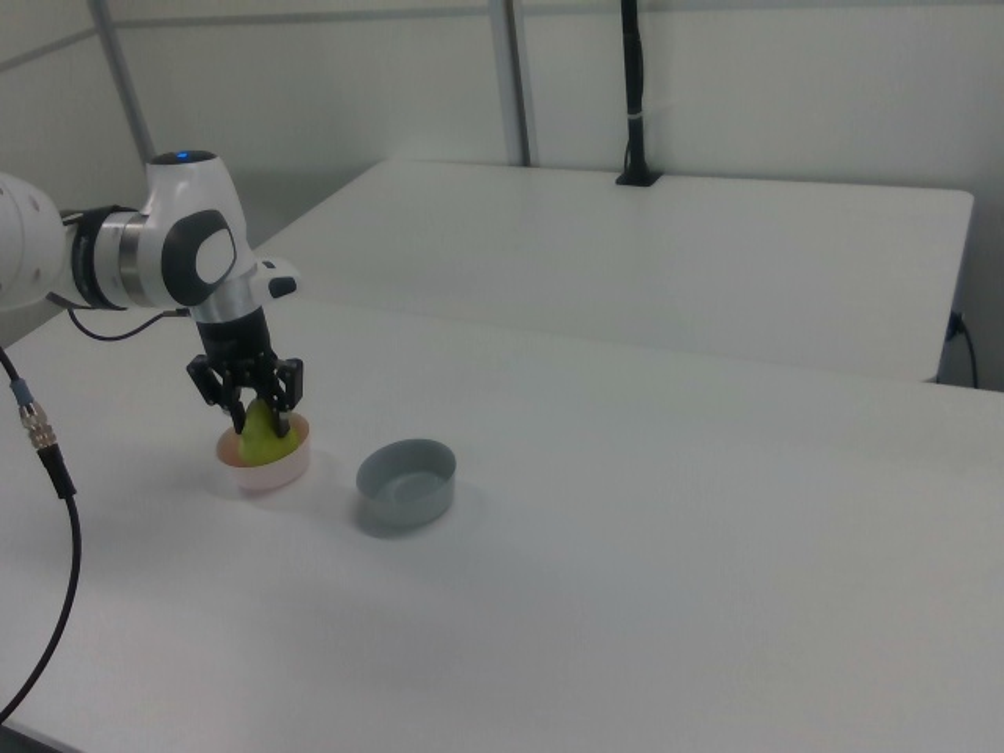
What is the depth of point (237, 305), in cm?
104.9
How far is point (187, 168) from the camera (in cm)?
96.2
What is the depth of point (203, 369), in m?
1.15
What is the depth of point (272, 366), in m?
1.11
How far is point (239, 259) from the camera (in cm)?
103.6
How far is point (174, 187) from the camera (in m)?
0.95
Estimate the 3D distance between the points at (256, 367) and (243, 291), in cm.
10.8
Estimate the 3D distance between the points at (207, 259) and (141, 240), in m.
0.06
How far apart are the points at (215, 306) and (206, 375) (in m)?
0.14
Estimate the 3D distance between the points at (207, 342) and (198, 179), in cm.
20.0
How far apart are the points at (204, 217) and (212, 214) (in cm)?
1.7
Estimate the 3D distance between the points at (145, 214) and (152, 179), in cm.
4.8
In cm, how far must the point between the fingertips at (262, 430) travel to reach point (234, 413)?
4.2
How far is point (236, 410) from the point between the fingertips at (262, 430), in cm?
4.2
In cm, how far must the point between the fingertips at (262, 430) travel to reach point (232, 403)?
5.0
